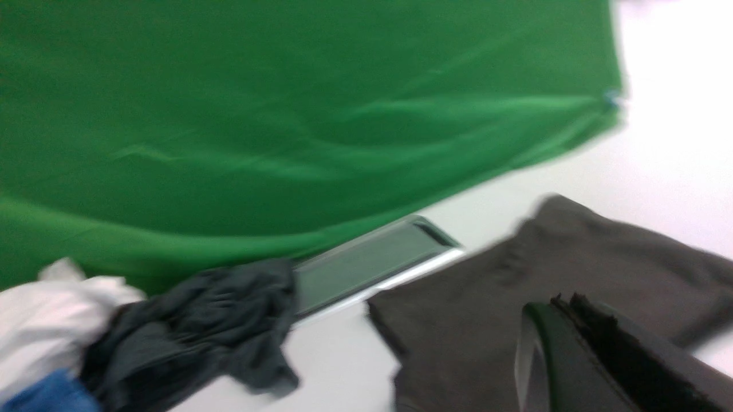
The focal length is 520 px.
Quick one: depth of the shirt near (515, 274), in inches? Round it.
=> about 23 in
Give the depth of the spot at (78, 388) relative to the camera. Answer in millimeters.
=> about 502 mm
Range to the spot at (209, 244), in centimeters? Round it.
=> about 65 cm
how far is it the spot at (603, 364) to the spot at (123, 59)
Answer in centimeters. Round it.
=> about 58 cm
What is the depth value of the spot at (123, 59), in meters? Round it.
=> about 0.55 m
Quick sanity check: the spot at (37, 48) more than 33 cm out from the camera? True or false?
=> true
